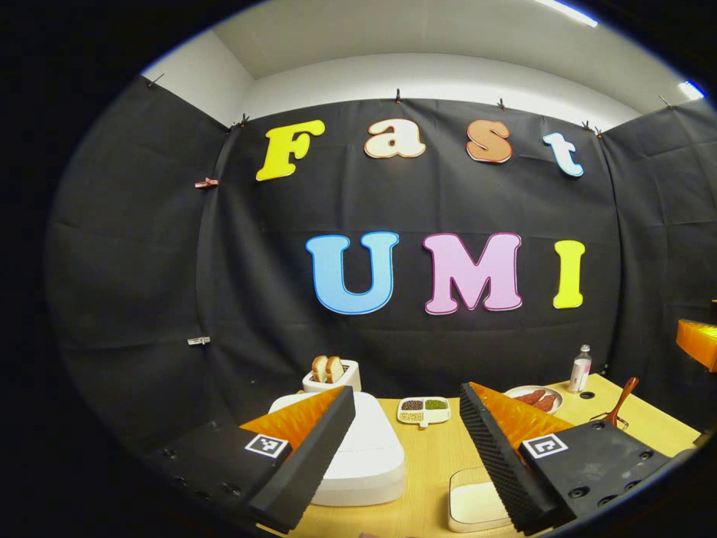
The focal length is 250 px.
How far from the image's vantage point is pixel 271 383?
86.3cm

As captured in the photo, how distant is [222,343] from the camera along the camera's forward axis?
885 millimetres

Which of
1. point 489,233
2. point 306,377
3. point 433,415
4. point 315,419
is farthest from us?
point 489,233

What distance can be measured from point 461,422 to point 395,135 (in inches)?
46.26

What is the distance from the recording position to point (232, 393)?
33.29 inches

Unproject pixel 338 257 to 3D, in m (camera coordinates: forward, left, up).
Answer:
(0.855, 0.071, 0.047)

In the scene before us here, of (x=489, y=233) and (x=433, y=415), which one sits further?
(x=489, y=233)

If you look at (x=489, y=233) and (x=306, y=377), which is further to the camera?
(x=489, y=233)

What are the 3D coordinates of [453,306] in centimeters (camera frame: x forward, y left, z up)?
(76.9, -31.7, -14.3)

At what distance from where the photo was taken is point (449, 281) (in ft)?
2.554

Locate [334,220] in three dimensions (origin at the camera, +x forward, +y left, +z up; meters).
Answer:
(0.869, 0.089, 0.195)

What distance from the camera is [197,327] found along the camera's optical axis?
839mm

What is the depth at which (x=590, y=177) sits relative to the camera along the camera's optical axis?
0.660m

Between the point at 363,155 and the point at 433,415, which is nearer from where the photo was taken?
the point at 433,415

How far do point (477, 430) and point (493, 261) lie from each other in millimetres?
801

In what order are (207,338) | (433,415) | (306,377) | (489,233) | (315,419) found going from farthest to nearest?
(207,338) > (489,233) > (306,377) > (433,415) > (315,419)

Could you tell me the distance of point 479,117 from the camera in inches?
31.42

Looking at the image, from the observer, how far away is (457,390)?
0.736m

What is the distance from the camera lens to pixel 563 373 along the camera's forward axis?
646 mm

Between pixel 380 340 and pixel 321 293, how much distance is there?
27.6cm

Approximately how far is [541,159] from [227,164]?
144.1 centimetres

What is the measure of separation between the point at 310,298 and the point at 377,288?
0.247 meters

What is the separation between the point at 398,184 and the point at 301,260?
472 mm
